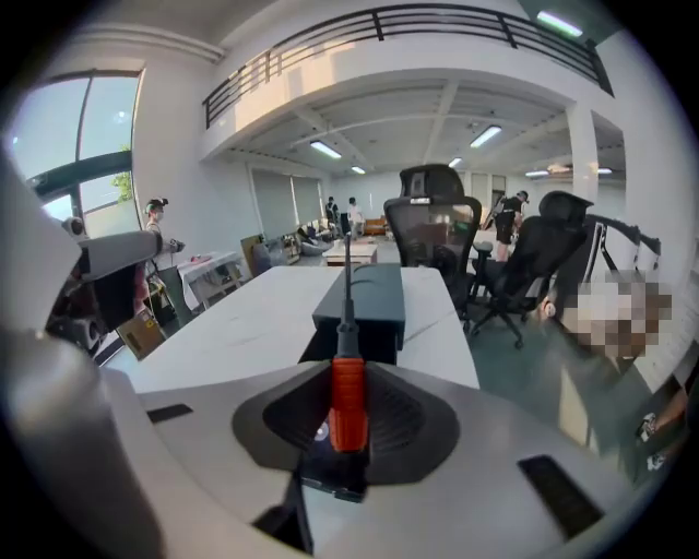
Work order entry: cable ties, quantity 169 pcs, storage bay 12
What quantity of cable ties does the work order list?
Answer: The work order lists 169 pcs of cable ties.
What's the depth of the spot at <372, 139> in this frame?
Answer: approximately 2.98m
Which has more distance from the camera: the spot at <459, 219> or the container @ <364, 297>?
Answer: the spot at <459, 219>
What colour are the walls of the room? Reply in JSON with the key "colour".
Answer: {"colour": "white"}
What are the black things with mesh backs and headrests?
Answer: Office chairs
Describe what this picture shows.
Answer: A fisheye view from a gripper shows a white table with a dark box on it, in a bright, high-ceilinged workspace with furniture, several people and a railed upper level.
